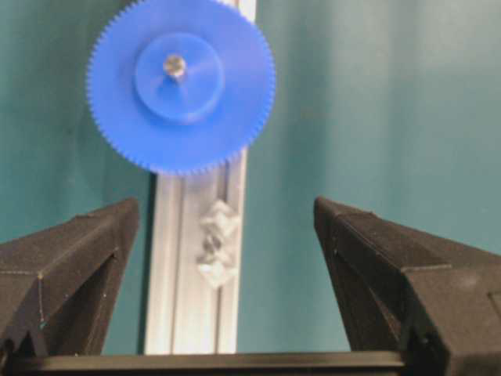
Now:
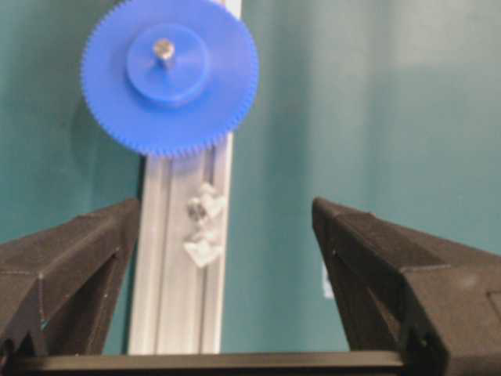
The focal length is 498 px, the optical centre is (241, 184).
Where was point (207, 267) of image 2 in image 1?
[221, 288]
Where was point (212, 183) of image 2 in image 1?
[226, 201]
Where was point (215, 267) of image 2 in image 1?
[229, 288]
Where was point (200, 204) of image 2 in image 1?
[213, 223]
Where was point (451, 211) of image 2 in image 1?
[473, 226]
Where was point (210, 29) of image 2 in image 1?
[224, 36]
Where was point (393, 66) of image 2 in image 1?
[417, 68]
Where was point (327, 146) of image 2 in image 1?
[346, 156]
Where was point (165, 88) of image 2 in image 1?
[176, 104]
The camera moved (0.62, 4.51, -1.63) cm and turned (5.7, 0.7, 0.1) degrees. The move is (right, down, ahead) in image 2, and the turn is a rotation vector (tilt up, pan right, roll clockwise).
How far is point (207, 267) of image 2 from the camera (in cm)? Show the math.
Same point in image 1: (221, 288)
Lens distortion: small
Without the rotation = (221, 288) rotated by (-5.7, -0.7, -0.1) degrees = (215, 341)
Parallax in y = 341 - 267 = 74 px
Pixels from centre = 341 - 184 = 157 px
Depth = (focal length * move down - pixels from centre * move ahead) / parallax = (498 * 4.51 - 157 * (-1.63)) / 74 = (2245.98 - (-255.91)) / 74 = 2501.89 / 74 = 33.8 cm
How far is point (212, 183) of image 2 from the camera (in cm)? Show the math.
Same point in image 1: (226, 201)
Lens distortion: small
Without the rotation = (226, 201) rotated by (-5.7, -0.7, -0.1) degrees = (220, 251)
Parallax in y = 251 - 183 = 68 px
Pixels from centre = 251 - 184 = 67 px
Depth = (focal length * move down - pixels from centre * move ahead) / parallax = (498 * 4.51 - 67 * (-1.63)) / 68 = (2245.98 - (-109.21)) / 68 = 2355.19 / 68 = 34.6 cm
